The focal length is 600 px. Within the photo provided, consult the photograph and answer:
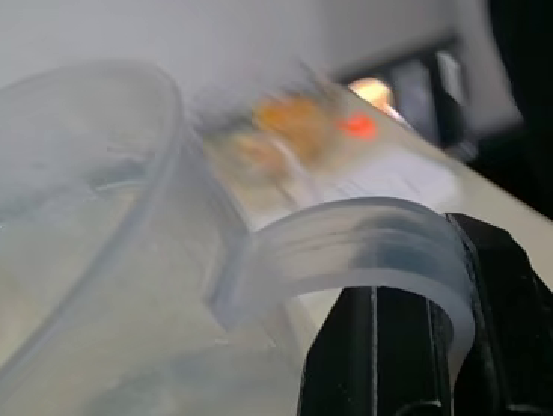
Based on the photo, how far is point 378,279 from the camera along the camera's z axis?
0.071 m

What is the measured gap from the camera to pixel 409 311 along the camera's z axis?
0.067 m

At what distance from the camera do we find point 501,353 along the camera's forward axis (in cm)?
6.1

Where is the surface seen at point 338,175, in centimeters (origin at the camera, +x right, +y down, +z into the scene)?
(5.7, -2.9, 53.5)

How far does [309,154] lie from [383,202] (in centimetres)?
49.0

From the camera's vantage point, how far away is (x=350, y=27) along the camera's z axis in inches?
33.81

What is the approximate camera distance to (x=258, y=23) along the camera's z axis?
32.52 inches

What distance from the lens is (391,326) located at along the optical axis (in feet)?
0.217

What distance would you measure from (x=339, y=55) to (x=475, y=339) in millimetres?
842

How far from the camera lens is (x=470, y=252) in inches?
2.98

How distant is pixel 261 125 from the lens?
2.036ft

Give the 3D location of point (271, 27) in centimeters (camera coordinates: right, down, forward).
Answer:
(-0.5, -25.1, 83.3)

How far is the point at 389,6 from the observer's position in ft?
2.821

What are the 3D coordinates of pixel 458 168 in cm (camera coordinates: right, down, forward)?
(16.0, -3.5, 51.1)
